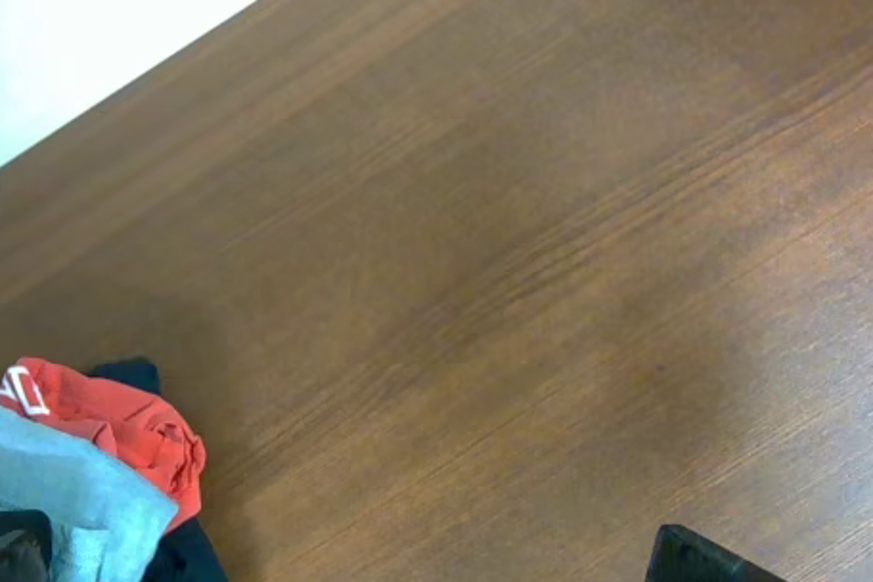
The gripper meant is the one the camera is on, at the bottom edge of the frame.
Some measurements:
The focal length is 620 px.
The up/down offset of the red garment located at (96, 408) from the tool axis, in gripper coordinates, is 16.2 centimetres down.
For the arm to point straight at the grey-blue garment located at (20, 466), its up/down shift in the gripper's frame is 14.9 centimetres down.
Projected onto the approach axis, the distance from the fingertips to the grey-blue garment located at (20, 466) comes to 21.7 centimetres.
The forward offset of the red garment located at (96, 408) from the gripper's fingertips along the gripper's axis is 30.0 centimetres.
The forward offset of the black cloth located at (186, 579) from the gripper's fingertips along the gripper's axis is 21.5 centimetres.
